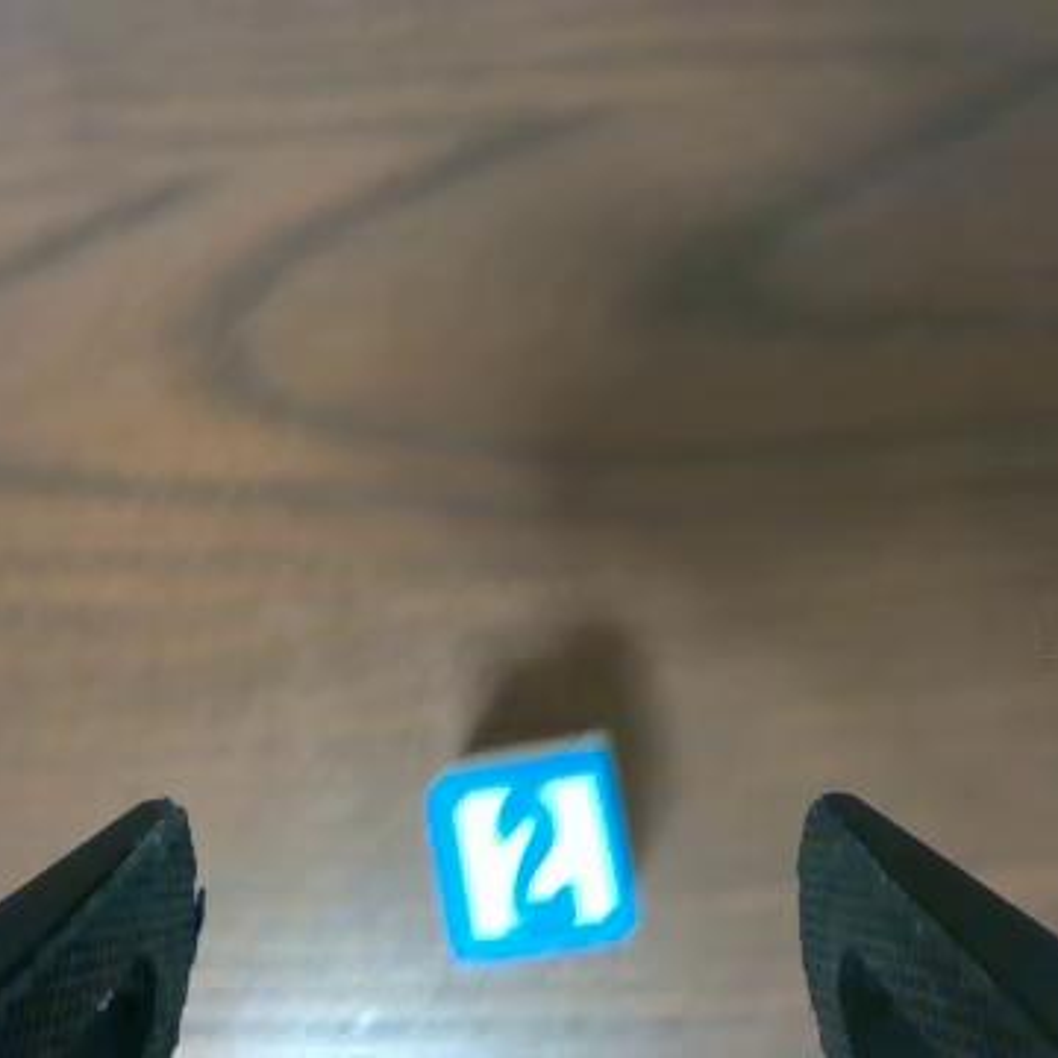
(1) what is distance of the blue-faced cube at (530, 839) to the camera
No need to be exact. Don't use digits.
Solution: Fifteen centimetres.
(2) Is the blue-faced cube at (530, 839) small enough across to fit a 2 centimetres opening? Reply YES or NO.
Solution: NO.
